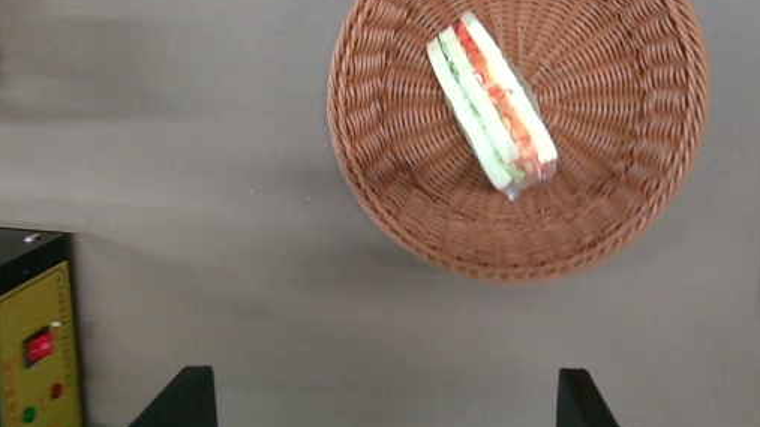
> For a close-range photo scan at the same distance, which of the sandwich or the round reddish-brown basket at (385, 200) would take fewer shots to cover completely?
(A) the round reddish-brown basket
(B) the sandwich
B
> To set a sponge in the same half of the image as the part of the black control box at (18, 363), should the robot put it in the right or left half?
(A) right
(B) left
B
